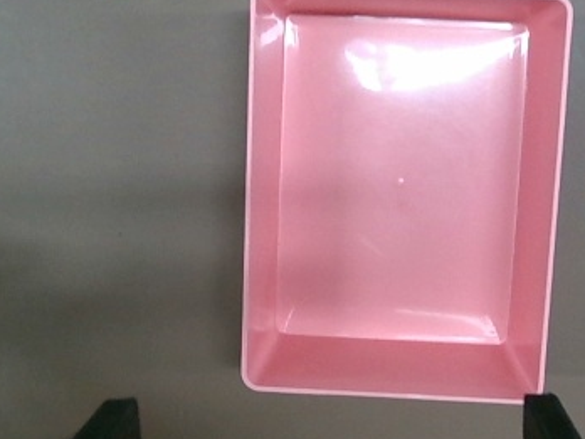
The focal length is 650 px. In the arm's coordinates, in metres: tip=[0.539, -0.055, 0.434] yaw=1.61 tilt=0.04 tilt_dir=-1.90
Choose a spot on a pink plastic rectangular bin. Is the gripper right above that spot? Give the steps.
Pink plastic rectangular bin: pixel (407, 106)
Spot straight below the gripper: (379, 184)
Error right in the image ≈ 0.027 m
Error up in the image ≈ 0.071 m
Image right, in the arm's axes = (cos(yaw), sin(yaw)) = (cos(1.61), sin(1.61)) = (-0.039, 0.999)
Image up, in the arm's axes = (-sin(yaw), cos(yaw)) = (-0.999, -0.039)
Move = error right × image right + error up × image up = 0.027 × (-0.039, 0.999) + 0.071 × (-0.999, -0.039) = (-0.072, 0.024) m
Goal = tip + move = (0.539, -0.055) + (-0.072, 0.024) = (0.467, -0.031) m
Length of the move = √((-0.072)² + 0.024²) = 0.076 m
Lined up (within 0.02 m)? 0.076 ≥ 0.02, so no
